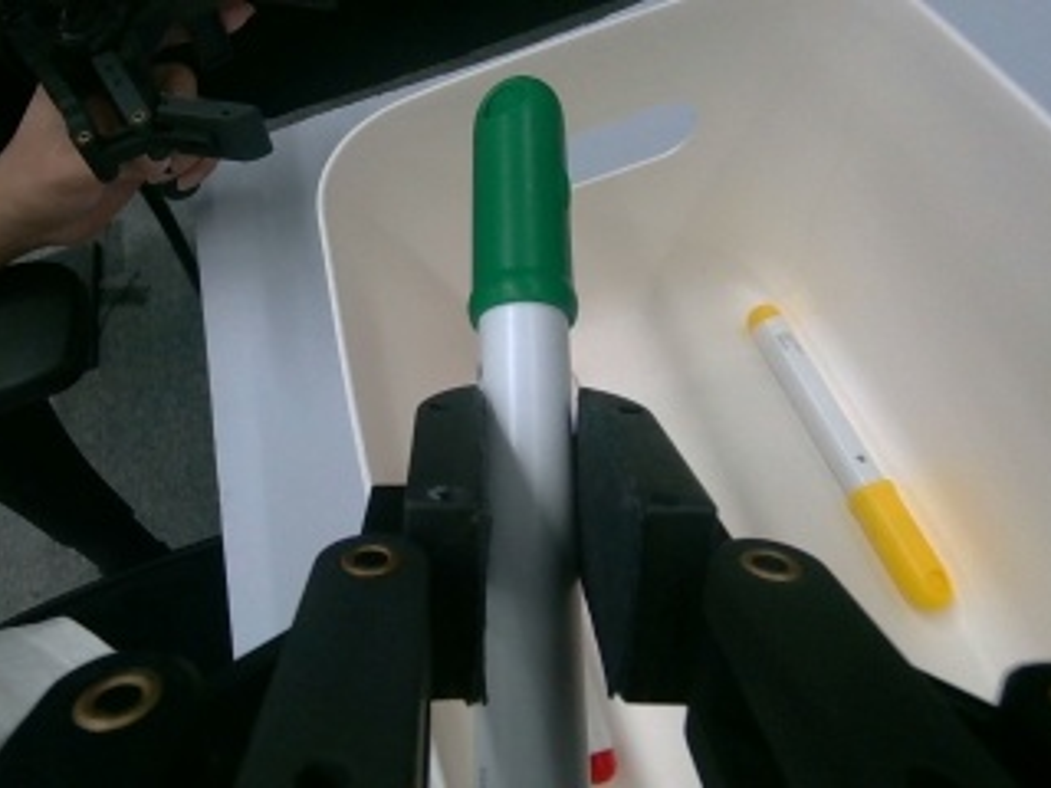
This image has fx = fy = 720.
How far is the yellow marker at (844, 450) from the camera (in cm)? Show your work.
Actual span ≈ 13.3 cm
Opposite edges: (759, 308), (940, 609)
Span in pixels = √((940 − 759)² + (609 − 308)²) = 351 px
Depth = focal length × actual span ÷ span in pixels = 720 × 13.3 ÷ 351 = 27.3 cm
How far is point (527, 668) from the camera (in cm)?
8.6
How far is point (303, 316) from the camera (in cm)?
38.2
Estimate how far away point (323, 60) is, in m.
0.442
